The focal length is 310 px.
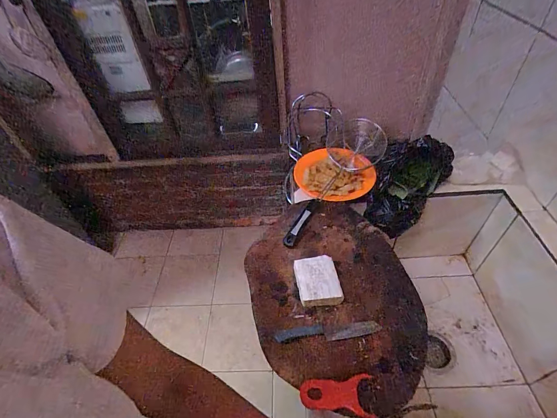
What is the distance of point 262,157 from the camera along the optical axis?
1.459 m

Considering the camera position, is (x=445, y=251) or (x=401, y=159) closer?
(x=401, y=159)

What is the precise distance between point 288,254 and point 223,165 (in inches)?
38.60

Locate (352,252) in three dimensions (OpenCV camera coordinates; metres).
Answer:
(0.160, 0.093, 0.665)

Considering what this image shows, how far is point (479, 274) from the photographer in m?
0.894

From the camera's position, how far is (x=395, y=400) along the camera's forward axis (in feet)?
1.514

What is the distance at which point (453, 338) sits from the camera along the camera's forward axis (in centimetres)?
81.7

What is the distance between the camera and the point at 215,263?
1.633 m

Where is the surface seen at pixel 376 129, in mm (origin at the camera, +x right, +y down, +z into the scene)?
(259, -210, 811)

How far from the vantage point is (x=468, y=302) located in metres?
0.873

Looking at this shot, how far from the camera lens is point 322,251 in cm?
65.3

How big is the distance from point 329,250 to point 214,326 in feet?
3.296

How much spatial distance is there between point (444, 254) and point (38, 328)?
3.386ft

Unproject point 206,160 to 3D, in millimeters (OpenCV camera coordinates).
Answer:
(-358, -239, 1524)

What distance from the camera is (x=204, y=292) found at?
1.534 meters

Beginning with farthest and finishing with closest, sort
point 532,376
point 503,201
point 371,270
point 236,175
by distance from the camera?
point 236,175 > point 503,201 > point 532,376 > point 371,270

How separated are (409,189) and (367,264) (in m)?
0.255

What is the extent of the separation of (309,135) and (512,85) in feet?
2.360

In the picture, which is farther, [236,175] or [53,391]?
[236,175]

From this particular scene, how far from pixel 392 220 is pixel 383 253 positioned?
160mm

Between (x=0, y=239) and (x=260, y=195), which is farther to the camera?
(x=260, y=195)

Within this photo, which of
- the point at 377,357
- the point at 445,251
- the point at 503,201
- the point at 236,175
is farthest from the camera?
the point at 236,175

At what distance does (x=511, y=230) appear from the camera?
0.778 meters
